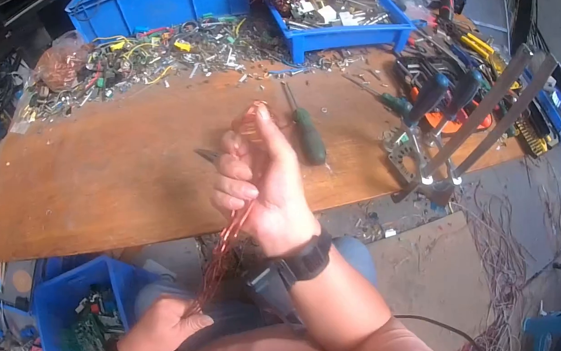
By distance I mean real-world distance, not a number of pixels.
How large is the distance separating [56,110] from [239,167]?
2.012 ft

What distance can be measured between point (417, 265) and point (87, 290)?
4.373ft

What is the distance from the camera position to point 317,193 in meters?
0.439

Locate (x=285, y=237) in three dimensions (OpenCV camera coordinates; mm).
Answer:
(5, 58, 259)

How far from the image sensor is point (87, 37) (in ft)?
1.772

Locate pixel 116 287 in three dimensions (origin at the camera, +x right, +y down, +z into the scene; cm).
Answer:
(-45.8, 31.8, 64.6)

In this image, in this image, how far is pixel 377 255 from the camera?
1.060 metres

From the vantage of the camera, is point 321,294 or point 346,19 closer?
point 321,294

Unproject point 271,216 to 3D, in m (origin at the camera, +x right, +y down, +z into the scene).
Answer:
(-0.008, 0.037, 0.256)

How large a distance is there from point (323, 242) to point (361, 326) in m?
0.116

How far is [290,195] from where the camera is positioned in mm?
257

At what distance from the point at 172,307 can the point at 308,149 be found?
0.318 m

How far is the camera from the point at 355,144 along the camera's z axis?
48.2 cm

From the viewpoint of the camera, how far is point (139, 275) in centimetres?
80.8

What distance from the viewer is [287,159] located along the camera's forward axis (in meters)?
0.256

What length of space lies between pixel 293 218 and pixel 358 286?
0.384ft

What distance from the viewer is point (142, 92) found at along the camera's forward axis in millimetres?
533

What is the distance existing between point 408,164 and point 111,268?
0.793 meters

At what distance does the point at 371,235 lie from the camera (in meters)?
1.130
